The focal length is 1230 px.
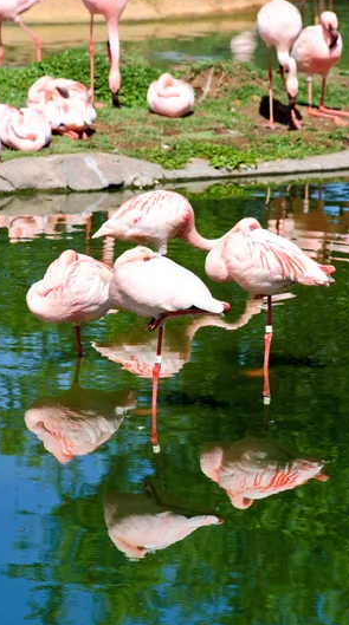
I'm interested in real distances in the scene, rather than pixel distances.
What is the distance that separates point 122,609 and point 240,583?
427mm

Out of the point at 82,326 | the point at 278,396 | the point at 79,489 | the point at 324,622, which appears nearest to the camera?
the point at 324,622

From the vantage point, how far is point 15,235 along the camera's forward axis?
8.77 meters

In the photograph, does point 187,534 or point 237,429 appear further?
point 237,429

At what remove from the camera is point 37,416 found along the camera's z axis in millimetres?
5546

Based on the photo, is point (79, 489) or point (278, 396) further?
point (278, 396)

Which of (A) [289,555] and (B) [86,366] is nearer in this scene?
(A) [289,555]

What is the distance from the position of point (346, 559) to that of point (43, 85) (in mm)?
8399

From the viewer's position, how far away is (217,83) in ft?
43.7

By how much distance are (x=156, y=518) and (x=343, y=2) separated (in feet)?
73.7

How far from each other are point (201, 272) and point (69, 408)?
2.25 metres

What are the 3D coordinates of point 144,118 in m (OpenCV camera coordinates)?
(-0.29, -1.91, 12.17)

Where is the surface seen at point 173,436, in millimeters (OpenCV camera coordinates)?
(-5, 537, 5322)

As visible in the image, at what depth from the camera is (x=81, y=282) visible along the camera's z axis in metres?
5.85

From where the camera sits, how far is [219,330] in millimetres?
6826

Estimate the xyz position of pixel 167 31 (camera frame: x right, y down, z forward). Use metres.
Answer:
(-0.12, -4.87, 21.43)

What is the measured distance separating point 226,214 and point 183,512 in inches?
202

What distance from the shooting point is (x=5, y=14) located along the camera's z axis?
14.4 meters

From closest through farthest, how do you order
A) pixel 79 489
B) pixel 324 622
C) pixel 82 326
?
pixel 324 622 → pixel 79 489 → pixel 82 326

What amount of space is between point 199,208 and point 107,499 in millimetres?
5236

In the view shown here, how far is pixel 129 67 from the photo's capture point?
13.8 meters

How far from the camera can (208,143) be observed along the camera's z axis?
11.3 m

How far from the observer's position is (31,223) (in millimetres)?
9236
